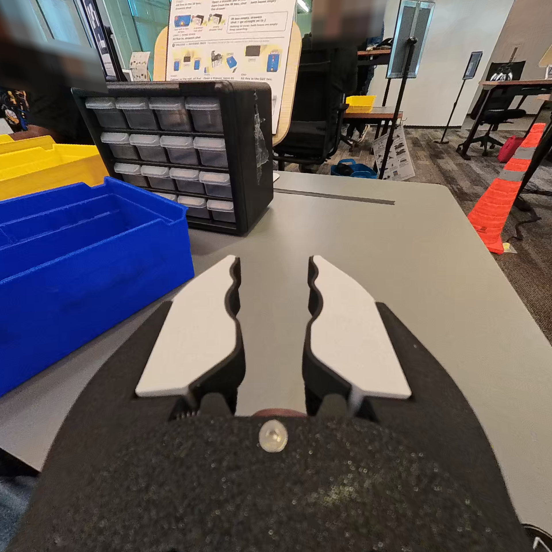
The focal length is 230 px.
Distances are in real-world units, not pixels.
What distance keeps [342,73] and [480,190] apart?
1.972 metres

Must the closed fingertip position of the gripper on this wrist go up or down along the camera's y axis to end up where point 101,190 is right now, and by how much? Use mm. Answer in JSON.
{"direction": "up", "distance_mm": 126}

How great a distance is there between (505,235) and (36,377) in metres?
2.443

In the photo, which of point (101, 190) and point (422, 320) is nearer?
point (422, 320)

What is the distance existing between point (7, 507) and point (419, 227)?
2.074ft

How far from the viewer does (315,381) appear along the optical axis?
73 mm

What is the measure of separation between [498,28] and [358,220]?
6712 mm

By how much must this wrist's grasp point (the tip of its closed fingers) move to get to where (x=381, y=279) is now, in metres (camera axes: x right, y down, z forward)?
(0.148, 0.015, 0.179)

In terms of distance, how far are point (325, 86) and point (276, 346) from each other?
181.7cm

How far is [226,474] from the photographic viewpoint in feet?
0.143

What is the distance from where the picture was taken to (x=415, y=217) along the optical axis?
468 millimetres

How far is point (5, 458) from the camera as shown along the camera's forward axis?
0.218 m

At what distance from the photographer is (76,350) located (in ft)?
0.792

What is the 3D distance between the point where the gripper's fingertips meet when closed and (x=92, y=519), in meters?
0.120

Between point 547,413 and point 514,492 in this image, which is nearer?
point 514,492

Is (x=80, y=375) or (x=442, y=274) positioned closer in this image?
(x=80, y=375)

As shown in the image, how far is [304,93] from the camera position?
1578 mm

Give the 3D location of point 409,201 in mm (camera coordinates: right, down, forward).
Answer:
(306, -172, 531)

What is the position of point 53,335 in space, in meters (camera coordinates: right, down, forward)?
(-0.207, 0.055, 0.216)

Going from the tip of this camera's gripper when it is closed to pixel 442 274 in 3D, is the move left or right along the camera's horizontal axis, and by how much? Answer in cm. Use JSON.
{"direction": "right", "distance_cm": 23.7}

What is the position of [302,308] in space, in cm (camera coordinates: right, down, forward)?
(3.3, 4.0, 28.2)

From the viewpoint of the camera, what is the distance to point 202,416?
0.181ft

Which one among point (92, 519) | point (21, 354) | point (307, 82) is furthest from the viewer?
point (307, 82)

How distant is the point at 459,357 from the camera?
0.230 metres

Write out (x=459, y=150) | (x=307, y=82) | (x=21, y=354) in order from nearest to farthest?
1. (x=21, y=354)
2. (x=307, y=82)
3. (x=459, y=150)

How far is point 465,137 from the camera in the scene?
4.411 meters

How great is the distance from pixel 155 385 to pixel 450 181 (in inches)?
135.73
